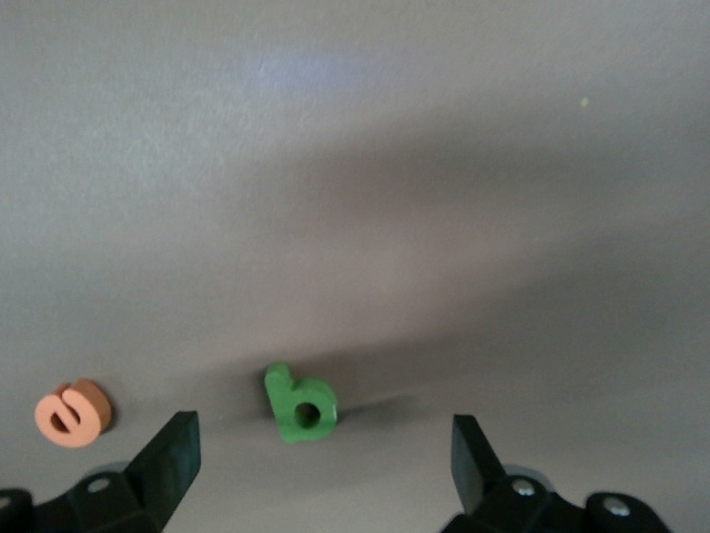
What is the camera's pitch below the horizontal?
74°

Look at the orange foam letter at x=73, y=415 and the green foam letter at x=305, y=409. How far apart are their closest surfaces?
0.067 metres

